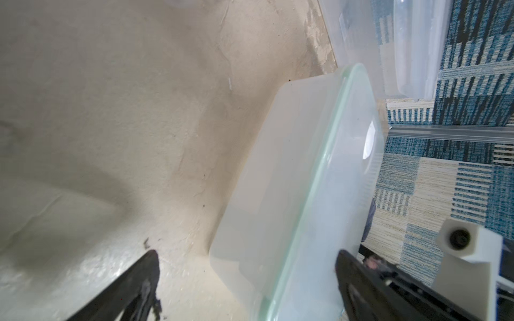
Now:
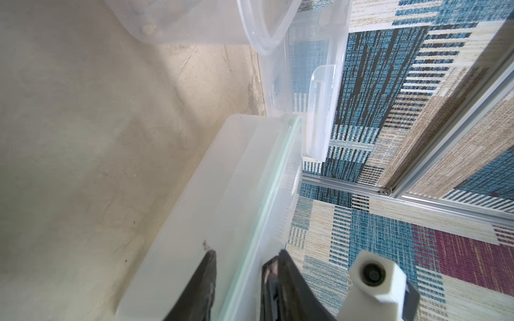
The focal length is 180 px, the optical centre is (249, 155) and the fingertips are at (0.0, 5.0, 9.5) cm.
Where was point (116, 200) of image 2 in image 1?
[186, 156]
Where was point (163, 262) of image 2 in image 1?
[239, 213]
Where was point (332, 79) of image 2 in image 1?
out of view
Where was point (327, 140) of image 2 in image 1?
[433, 70]
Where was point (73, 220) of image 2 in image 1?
[159, 170]
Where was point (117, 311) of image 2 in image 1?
[209, 250]
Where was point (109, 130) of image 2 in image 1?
[169, 98]
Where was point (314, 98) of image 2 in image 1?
[405, 17]
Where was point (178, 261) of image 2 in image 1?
[252, 216]
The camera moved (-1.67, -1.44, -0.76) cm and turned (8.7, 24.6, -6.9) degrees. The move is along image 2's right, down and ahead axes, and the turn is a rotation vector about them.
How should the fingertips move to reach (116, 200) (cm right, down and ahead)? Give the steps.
Match in image 1: (186, 156)
Lens distortion: small
With the camera's turn undone = (186, 156) rotated by (-8.7, -24.6, 6.9) degrees = (73, 173)
Shift in x = 73 − 116 = -43 px
Pixels from centre = 73 − 249 = -176 px
Depth = (focal length × move right − pixels from centre × move ahead) ÷ shift = (180 × (-1.67) − (-176) × (-0.76)) ÷ (-43) = (-300.6 − 133.76) ÷ (-43) = -434.36 ÷ (-43) = 10.1 cm
Right of the camera ≈ -7.5 cm
Down from the camera ≈ 2.3 cm
Offset = (right, down, depth) − fingertips = (-7.5, 2.3, 10.1) − (0.0, 5.0, 9.5) = (-7.5, -2.7, 0.6) cm
Between the fingers? no
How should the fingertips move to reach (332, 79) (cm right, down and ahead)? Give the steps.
Match in image 1: out of view, so can't triangulate
Estimated depth ≈ 21.8 cm
Right of the camera ≈ 10.1 cm
Down from the camera ≈ -8.7 cm
Offset = (right, down, depth) − fingertips = (10.1, -8.7, 21.8) − (0.0, 5.0, 9.5) = (10.1, -13.7, 12.3) cm
Between the fingers? no
